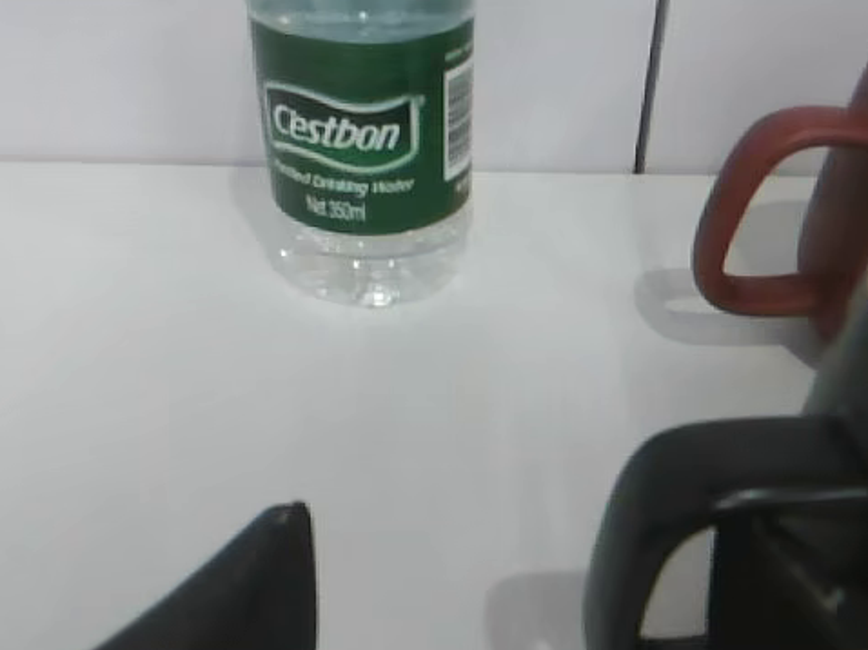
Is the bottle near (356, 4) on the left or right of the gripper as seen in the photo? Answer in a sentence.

To center on the bottle near (356, 4), the arm must translate left.

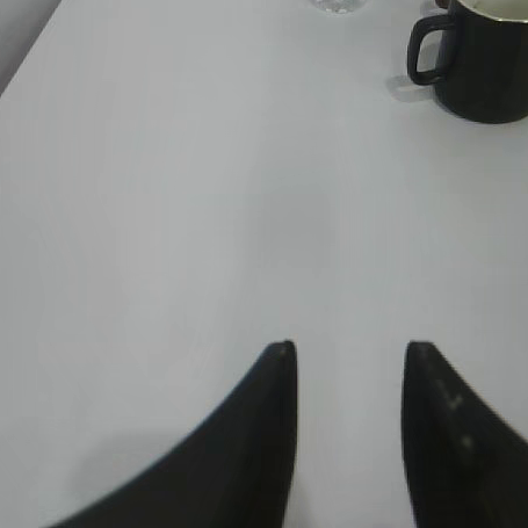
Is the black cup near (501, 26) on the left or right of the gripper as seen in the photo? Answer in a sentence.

To center on the black cup near (501, 26), the arm must translate right.

